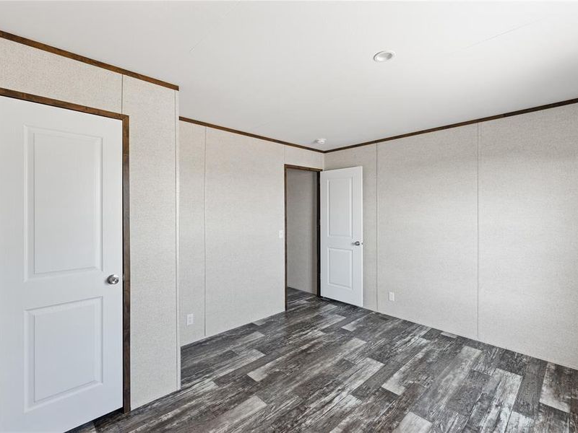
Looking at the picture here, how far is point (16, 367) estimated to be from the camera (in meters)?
1.71

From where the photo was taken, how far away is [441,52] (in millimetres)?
1752

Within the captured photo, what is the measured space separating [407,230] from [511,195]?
118 centimetres

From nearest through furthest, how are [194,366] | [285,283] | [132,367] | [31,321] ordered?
[31,321]
[132,367]
[194,366]
[285,283]

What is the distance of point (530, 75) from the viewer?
2.02 metres

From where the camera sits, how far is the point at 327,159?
4.71 meters

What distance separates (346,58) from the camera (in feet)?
6.04

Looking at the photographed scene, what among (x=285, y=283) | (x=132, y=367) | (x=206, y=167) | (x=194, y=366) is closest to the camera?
(x=132, y=367)

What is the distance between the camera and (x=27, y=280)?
1.74 metres

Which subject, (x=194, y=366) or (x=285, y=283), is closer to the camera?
(x=194, y=366)

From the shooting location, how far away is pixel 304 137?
152 inches

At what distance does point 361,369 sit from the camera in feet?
8.53

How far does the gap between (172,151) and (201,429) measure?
201 centimetres

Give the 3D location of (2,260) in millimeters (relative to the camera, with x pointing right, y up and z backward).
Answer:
(-1616, -247, -1671)

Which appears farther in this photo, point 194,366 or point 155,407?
point 194,366

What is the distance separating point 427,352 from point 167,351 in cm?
248

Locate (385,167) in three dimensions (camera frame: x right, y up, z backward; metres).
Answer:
(1.35, 0.69, -3.89)

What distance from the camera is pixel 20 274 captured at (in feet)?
5.65

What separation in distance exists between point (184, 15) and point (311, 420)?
2.62 meters

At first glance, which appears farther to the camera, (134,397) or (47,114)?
(134,397)

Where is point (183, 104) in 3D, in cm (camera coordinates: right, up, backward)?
(-99, 107, -273)

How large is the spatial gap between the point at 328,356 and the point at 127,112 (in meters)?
2.78

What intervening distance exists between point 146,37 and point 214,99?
3.00ft
